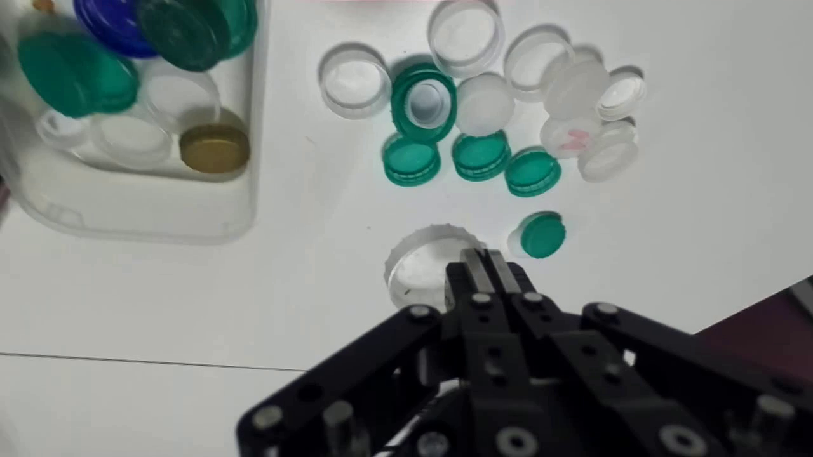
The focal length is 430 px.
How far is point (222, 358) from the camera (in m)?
0.503
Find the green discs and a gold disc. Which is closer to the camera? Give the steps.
Green discs: at (57, 73), depth ≈ 20.6 cm
Gold disc: at (215, 152), depth ≈ 25.3 cm
Depths: 20.6 < 25.3
Answer: green discs
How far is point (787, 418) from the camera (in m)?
0.085
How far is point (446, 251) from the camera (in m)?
0.175
